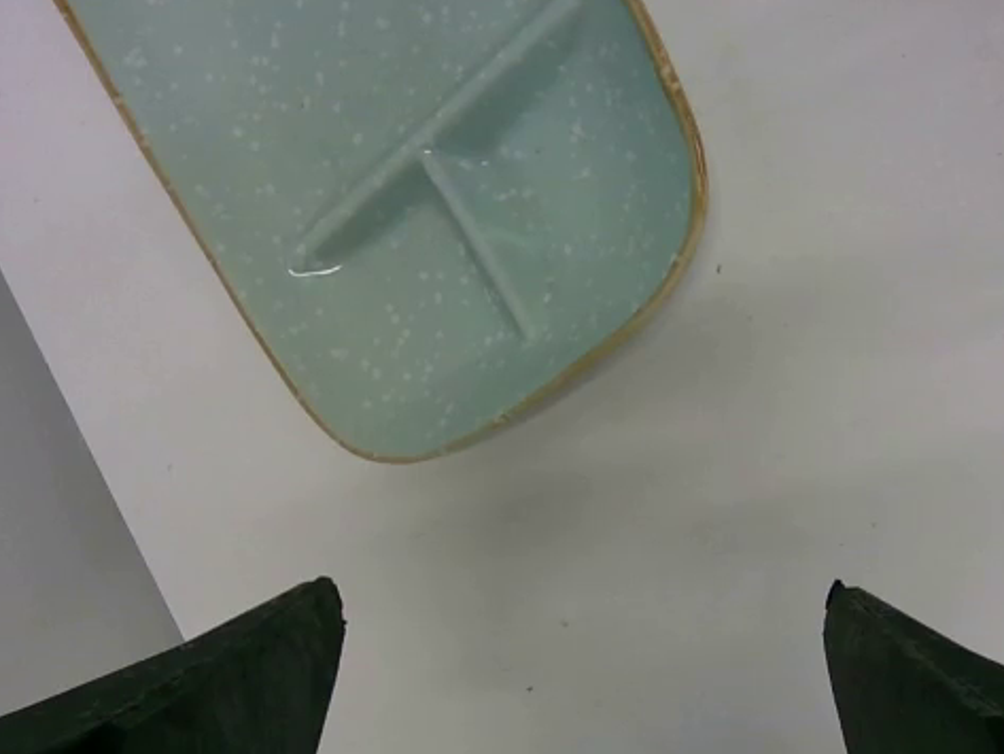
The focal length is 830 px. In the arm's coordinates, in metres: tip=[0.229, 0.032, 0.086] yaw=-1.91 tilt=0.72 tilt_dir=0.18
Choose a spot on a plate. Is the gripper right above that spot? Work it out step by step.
Plate: at (410, 192)
Where the gripper would land: (717, 493)
Error right in the image: about -0.088 m
Error up in the image: about 0.080 m
Image right, in the arm's axes = (cos(yaw), sin(yaw)) = (cos(-1.91), sin(-1.91)) = (-0.333, -0.943)
Image up, in the arm's axes = (-sin(yaw), cos(yaw)) = (0.943, -0.333)
Move = error right * image right + error up * image up = -0.088 * (-0.333, -0.943) + 0.080 * (0.943, -0.333) = (0.105, 0.056) m
Target = tip + move = (0.229, 0.032) + (0.105, 0.056) = (0.334, 0.088) m
Distance to move = sqrt(0.105^2 + 0.056^2) = 0.119 m
Lined up (within 0.02 m)? 0.119 >= 0.02, so no
